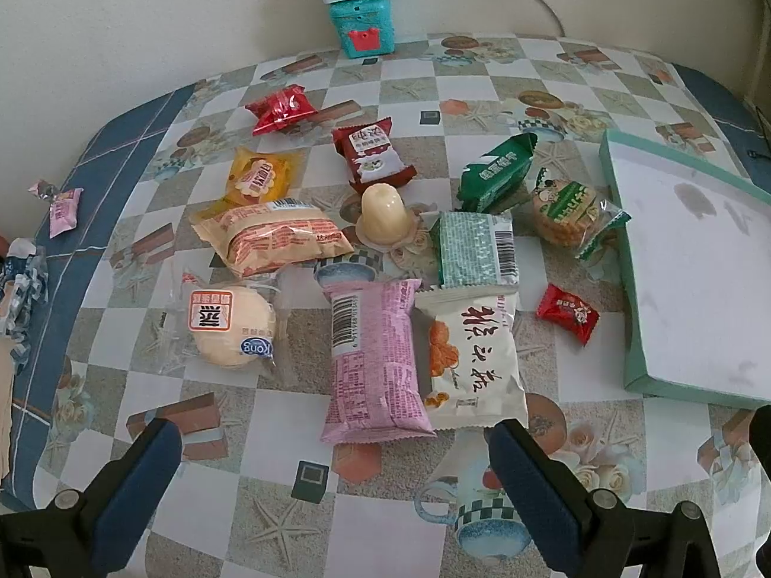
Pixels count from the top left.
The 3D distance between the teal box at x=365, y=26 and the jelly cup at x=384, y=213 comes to 32.6 cm.
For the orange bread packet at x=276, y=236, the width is 4.7 cm.
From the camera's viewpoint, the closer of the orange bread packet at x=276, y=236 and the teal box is the orange bread packet.
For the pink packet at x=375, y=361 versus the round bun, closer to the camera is the pink packet.
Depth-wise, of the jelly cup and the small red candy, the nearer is the small red candy.
